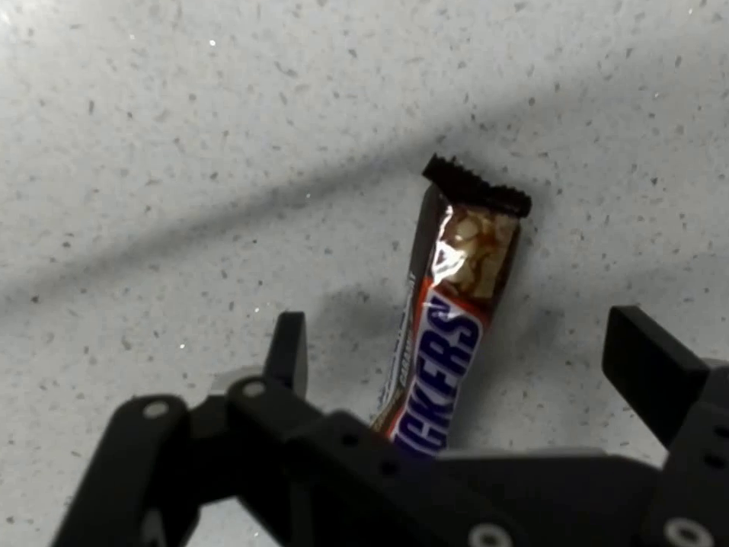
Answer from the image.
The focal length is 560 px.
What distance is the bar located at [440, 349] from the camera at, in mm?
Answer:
That's 168 millimetres.
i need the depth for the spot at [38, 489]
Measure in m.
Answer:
Roughly 0.197 metres.
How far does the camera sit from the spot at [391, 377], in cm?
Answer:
Roughly 19.5 centimetres from the viewpoint.
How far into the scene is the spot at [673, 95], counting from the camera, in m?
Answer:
0.179 metres, roughly.
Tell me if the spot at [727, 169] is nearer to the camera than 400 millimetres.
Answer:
Yes
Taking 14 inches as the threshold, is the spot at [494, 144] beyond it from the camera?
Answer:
No
